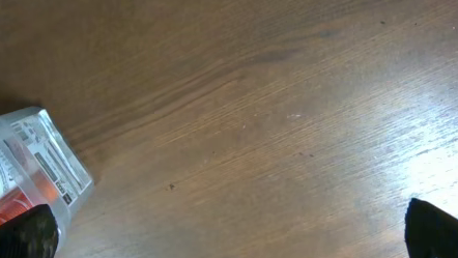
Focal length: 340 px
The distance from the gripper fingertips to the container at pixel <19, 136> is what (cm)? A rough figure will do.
26 centimetres
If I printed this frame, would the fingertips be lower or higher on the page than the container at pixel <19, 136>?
lower
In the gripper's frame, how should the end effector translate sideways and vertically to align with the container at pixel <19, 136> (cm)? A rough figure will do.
17 centimetres left and 8 centimetres down
